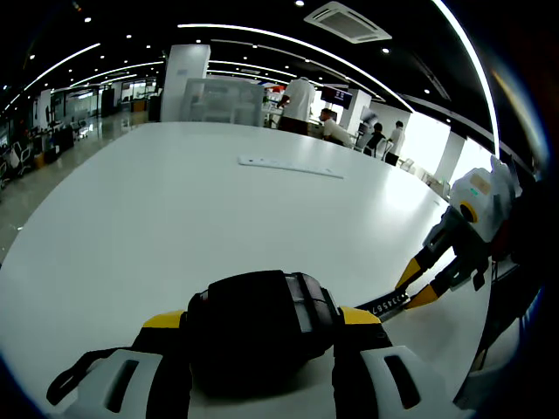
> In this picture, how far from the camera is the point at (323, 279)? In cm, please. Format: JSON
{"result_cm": 19.2}
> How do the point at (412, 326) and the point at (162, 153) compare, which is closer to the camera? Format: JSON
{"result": "point at (412, 326)"}
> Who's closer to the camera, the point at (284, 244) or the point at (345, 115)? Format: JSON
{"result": "point at (284, 244)"}
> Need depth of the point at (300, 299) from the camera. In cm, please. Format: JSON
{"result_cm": 7.5}
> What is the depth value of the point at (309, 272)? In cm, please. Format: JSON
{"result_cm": 19.7}
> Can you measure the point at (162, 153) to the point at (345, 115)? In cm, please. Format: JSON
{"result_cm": 614.7}
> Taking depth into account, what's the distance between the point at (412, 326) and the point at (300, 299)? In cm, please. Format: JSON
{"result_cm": 20.3}
